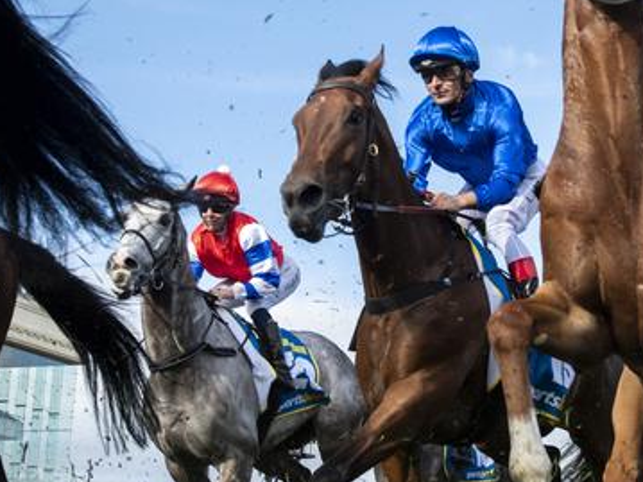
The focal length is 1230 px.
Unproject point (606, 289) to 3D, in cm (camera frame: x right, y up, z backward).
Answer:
(97, -17, -420)

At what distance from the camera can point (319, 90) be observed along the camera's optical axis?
630cm

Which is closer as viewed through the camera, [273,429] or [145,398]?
[145,398]

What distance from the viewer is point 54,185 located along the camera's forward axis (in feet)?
11.0

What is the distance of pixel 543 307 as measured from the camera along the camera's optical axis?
14.0ft

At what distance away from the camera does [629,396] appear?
15.2 feet

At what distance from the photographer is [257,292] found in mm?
9626

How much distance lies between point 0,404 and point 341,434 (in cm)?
4377

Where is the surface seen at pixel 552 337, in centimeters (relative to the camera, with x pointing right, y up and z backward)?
(80, -33, -426)

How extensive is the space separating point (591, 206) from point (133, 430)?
285 centimetres

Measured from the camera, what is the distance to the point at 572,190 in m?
4.31

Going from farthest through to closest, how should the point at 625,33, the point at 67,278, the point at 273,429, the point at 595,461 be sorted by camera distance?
the point at 273,429 → the point at 595,461 → the point at 67,278 → the point at 625,33

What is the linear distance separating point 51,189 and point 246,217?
658cm

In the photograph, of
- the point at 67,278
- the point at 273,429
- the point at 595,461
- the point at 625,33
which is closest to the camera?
the point at 625,33

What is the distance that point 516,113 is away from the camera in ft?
22.3

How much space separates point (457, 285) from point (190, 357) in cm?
276

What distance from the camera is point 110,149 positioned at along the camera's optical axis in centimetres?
334

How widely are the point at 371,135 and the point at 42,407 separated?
50.2m

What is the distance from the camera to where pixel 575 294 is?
4.27 metres

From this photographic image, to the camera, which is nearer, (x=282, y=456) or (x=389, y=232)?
(x=389, y=232)

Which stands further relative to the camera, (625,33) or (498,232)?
(498,232)

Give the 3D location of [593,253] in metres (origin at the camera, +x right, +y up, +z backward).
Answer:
(0.93, -0.04, -4.24)

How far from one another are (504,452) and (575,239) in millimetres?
3036
